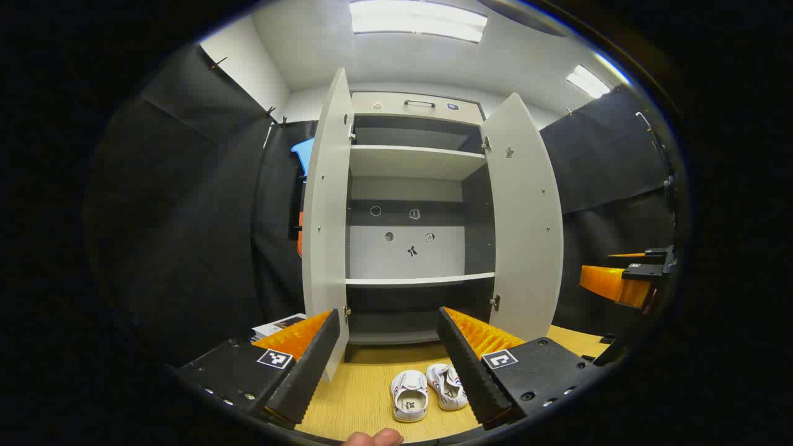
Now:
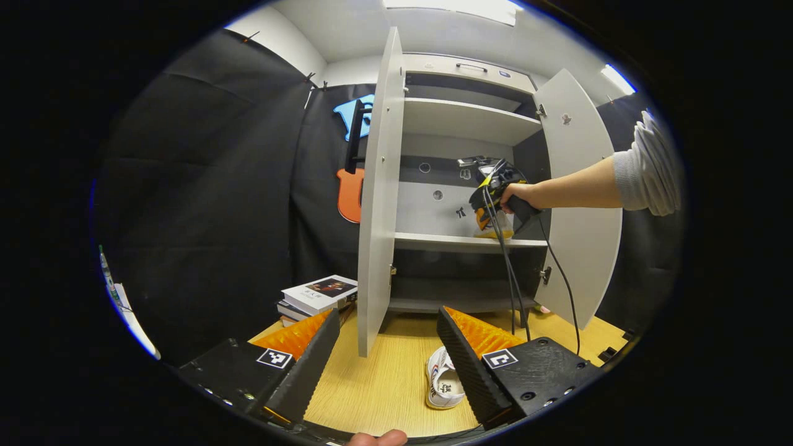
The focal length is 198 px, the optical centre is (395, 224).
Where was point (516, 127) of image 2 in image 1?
[461, 163]
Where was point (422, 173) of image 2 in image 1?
[373, 216]
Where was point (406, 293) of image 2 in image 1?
[364, 327]
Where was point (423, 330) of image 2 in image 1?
[385, 358]
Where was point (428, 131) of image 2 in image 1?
[377, 173]
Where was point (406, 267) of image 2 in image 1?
[363, 303]
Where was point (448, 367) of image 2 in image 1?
[406, 387]
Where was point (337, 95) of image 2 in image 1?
[295, 133]
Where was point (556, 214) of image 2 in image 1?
[500, 245]
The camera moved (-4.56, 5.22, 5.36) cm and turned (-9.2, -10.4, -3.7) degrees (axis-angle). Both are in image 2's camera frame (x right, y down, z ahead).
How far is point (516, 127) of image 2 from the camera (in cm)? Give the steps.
Same point in image 1: (461, 163)
Lens distortion: too large to triangulate
Depth by eye ≈ 51.8 cm
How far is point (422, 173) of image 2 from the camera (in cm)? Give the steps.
Same point in image 1: (373, 216)
Lens distortion: too large to triangulate
Depth by eye ≈ 74.7 cm
